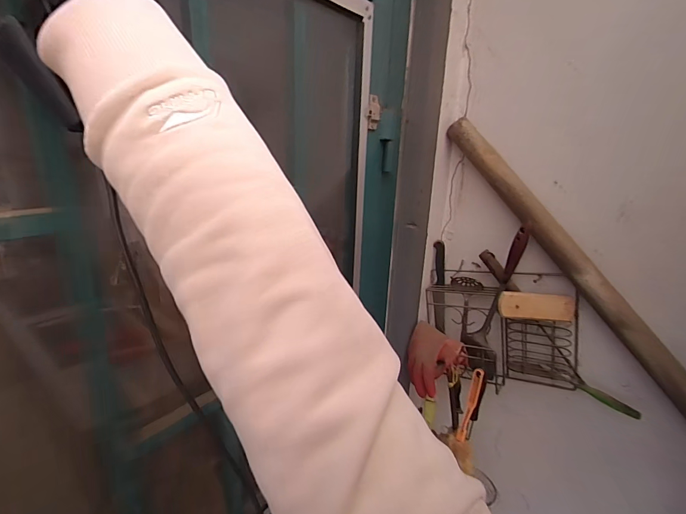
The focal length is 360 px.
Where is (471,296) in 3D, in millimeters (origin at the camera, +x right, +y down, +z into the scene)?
(278, 86, 772)

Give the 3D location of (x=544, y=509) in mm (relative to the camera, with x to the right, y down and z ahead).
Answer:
(465, 584, 827)

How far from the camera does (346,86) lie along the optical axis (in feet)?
1.89

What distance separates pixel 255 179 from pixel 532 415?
86.5 centimetres

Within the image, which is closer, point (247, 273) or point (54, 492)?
point (247, 273)

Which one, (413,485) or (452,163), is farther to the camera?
(452,163)

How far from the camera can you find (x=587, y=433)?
710mm

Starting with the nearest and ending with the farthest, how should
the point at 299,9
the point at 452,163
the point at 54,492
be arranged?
the point at 299,9, the point at 54,492, the point at 452,163

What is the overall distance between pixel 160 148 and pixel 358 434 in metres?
0.17

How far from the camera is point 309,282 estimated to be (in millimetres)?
184

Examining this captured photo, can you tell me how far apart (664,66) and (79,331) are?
1027 mm

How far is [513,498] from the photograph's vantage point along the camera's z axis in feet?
2.87

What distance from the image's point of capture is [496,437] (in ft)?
2.89

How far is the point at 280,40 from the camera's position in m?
0.44

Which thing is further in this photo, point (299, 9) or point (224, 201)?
point (299, 9)

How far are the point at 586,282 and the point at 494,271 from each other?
15.7 centimetres

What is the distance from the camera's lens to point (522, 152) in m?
0.94

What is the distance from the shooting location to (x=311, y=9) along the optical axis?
0.46m

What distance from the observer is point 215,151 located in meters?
0.18

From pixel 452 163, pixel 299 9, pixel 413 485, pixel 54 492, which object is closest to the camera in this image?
pixel 413 485

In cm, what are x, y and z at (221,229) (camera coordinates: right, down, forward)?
(-6.2, -1.4, 18.1)

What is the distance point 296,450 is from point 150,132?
172 millimetres

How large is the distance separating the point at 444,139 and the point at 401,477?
696 millimetres
